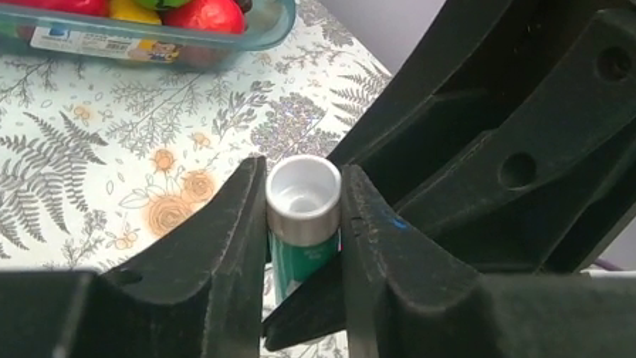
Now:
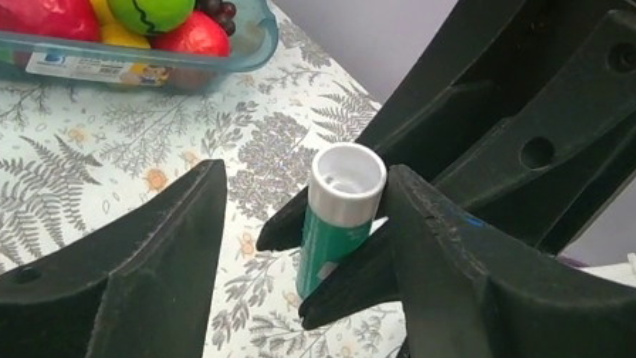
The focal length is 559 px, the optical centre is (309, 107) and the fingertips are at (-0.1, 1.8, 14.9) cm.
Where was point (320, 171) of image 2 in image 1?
[276, 187]
